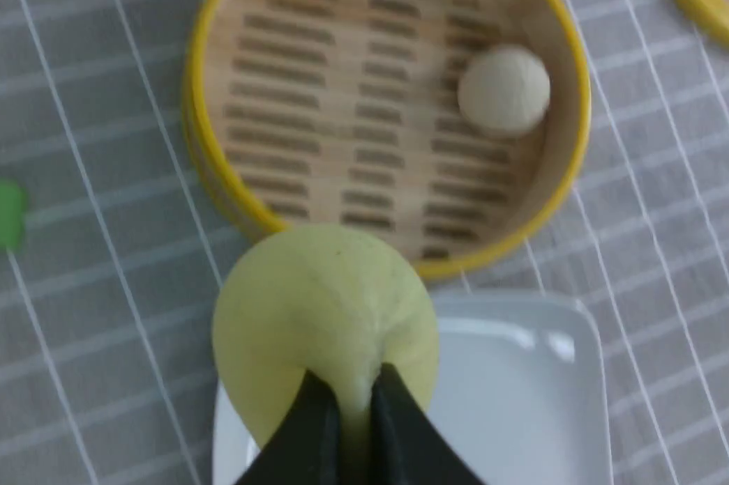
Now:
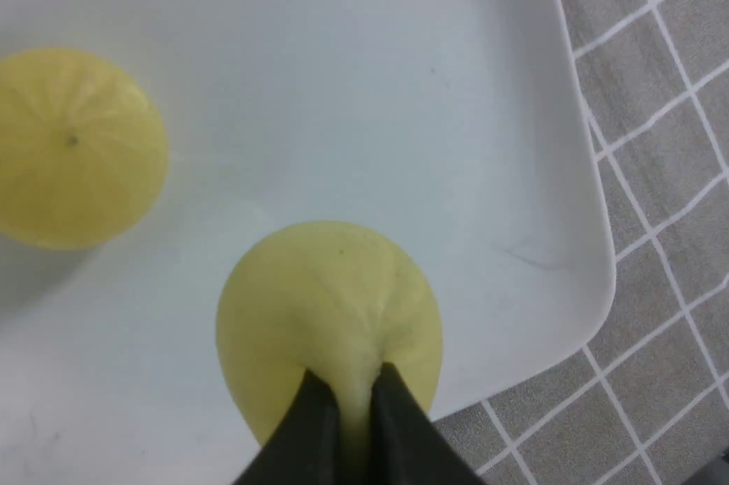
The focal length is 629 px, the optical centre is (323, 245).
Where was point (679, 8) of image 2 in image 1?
[682, 445]
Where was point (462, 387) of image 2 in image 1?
out of view
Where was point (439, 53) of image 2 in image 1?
[539, 458]
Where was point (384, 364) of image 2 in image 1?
on the gripper
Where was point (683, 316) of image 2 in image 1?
out of view
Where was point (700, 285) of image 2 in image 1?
out of view
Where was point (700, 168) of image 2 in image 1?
out of view
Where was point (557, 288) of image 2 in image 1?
out of view
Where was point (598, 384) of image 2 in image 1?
out of view
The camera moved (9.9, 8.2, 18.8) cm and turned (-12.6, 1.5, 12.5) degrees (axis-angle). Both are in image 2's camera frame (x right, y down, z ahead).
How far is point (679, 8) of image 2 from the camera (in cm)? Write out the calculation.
Same point in image 1: (682, 445)
Lens distortion: small
Without the rotation = (682, 445) rotated by (12.6, -1.5, -12.5) degrees = (669, 224)
Disparity in y = 224 - 8 = 216 px
Pixels from centre = 224 - 245 = -21 px
Depth = (focal length * move down - pixels from centre * move ahead) / disparity = (629 * 8.2 - (-21) * 18.8) / 216 = (5157.8 - (-394.8)) / 216 = 5552.6 / 216 = 25.7 cm
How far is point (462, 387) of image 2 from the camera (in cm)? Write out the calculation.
Same point in image 1: out of view, so can't triangulate
Depth ~ 22.9 cm
